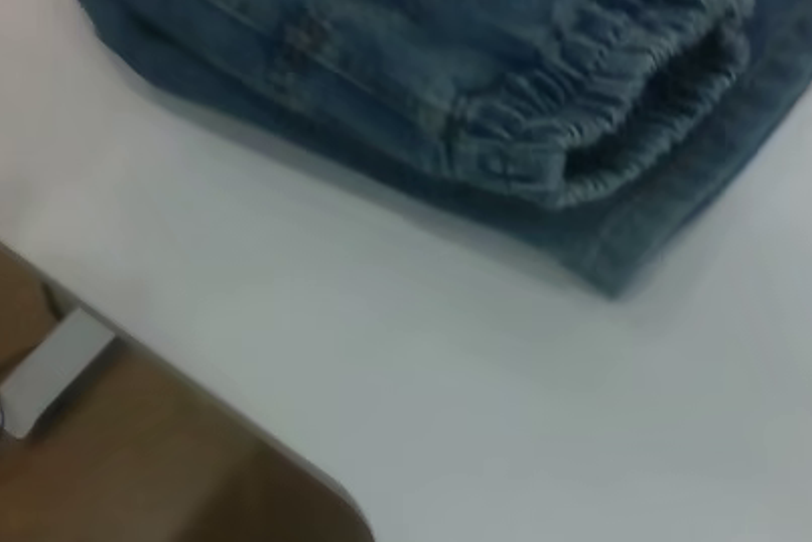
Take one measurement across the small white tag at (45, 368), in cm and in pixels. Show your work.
True size ≈ 6.2 cm
Edges: (28, 353), (68, 390)
Apparent size = √((68 - 28)² + (390 - 353)²) = 54 px
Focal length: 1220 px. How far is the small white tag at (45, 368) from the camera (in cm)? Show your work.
Depth = focal length · true size / apparent size = 1220 · 6.2 / 54 = 140.1 cm
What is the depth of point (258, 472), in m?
1.288
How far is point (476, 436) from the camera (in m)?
0.419
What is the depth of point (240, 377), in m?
0.434
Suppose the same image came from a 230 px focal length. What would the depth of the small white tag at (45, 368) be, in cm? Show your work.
Depth = focal length · true size / apparent size = 230 · 6.2 / 54 = 26.4 cm
